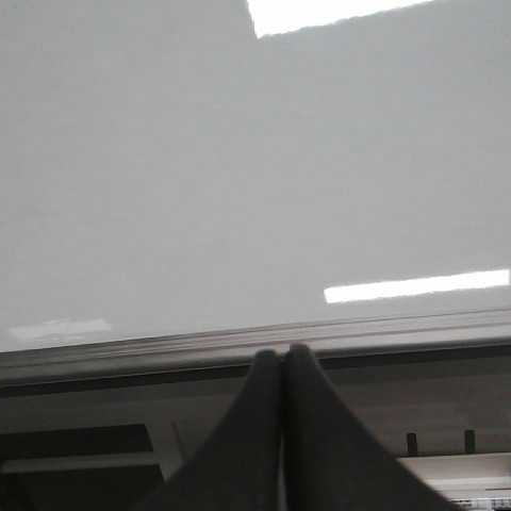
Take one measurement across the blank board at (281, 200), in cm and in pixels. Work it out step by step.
Actual size ≈ 17.7 cm
Opposite edges: (281, 36), (281, 323)
Apparent size = 323 − 36 = 287 px
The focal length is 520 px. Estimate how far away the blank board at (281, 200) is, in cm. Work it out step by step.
Distance = focal length × actual size ÷ apparent size = 520 × 17.7 ÷ 287 = 32.1 cm
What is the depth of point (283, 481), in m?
0.095
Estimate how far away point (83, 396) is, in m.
0.354
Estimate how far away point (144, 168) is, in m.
0.335
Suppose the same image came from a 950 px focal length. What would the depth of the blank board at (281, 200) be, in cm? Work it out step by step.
Distance = focal length × actual size ÷ apparent size = 950 × 17.7 ÷ 287 = 58.6 cm
